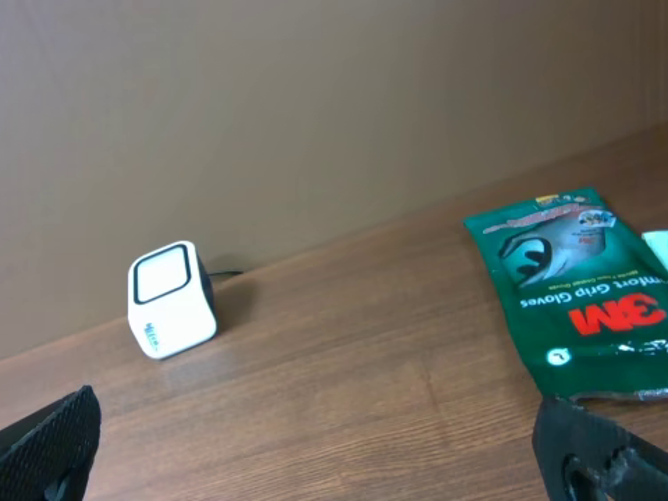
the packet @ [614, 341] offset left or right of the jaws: 20.2 centimeters right
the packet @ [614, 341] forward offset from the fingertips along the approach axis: 18.2 centimeters
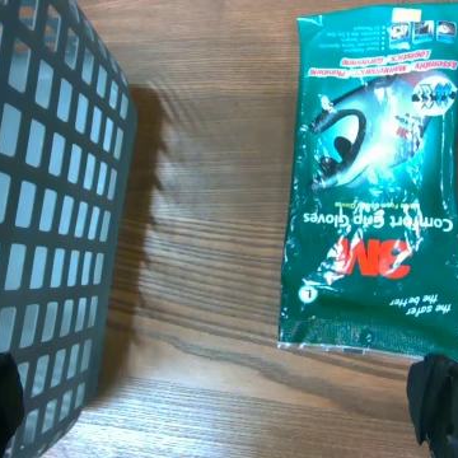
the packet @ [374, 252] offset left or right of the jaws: 12.4 centimeters right
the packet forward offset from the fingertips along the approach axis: 22.0 centimeters
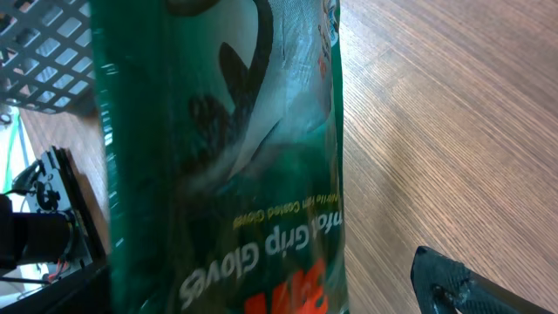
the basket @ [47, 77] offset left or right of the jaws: 29.7 centimeters left
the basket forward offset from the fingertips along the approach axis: 29.6 centimeters
